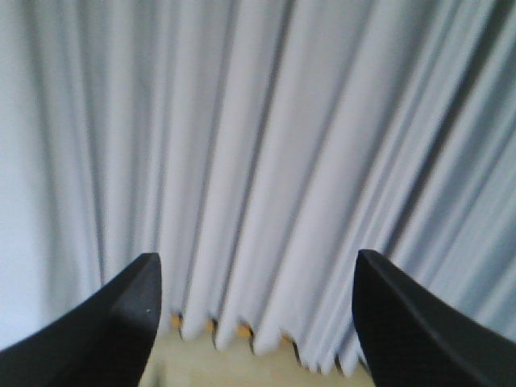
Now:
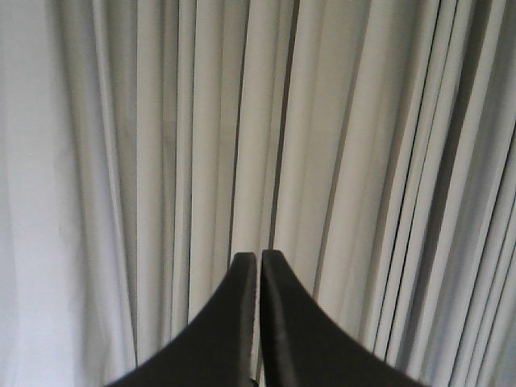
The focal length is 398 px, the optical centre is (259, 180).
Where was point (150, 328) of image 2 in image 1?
[116, 266]
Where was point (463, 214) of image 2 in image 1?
[437, 200]
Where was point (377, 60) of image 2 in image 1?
[385, 34]
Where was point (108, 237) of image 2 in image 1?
[76, 180]
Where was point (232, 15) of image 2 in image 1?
out of view
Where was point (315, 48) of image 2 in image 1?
[320, 10]
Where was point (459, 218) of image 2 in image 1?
[432, 204]
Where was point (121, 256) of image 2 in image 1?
[89, 200]
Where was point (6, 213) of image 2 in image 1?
out of view
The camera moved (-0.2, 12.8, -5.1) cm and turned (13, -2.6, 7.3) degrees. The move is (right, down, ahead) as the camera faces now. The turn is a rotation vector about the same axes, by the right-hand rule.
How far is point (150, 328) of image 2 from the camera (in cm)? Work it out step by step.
Same point in image 1: (116, 266)
Lens distortion: small
Without the rotation = (116, 266) rotated by (-13, 2.6, -7.3) degrees = (144, 383)
Parallax in y = 383 - 328 = 55 px
Pixels from centre = 383 - 180 = 203 px
Depth = (focal length * move down - pixels from centre * move ahead) / parallax = (398 * 12.8 - 203 * (-5.1)) / 55 = (5094.4 - (-1035.3)) / 55 = 6129.7 / 55 = 111.4 cm
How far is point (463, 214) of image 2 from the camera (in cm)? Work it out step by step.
Same point in image 1: (437, 200)
Lens distortion: small
Without the rotation = (437, 200) rotated by (-13, 2.6, -7.3) degrees = (472, 269)
Parallax in y = 269 - 214 = 55 px
Pixels from centre = 269 - 180 = 89 px
Depth = (focal length * move down - pixels from centre * move ahead) / parallax = (398 * 12.8 - 89 * (-5.1)) / 55 = (5094.4 - (-453.9)) / 55 = 5548.3 / 55 = 100.9 cm
